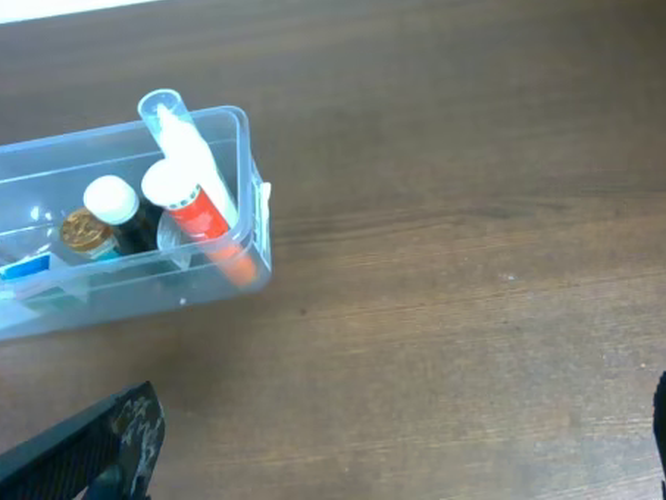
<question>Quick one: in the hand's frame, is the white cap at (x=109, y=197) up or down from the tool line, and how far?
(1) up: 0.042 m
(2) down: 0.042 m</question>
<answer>2</answer>
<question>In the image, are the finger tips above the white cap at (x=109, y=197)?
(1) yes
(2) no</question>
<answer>2</answer>
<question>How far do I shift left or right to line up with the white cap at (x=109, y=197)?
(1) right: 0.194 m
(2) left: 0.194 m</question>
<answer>2</answer>
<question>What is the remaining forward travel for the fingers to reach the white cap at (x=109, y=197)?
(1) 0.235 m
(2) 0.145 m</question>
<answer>1</answer>
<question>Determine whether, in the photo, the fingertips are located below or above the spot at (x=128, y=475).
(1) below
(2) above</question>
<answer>2</answer>
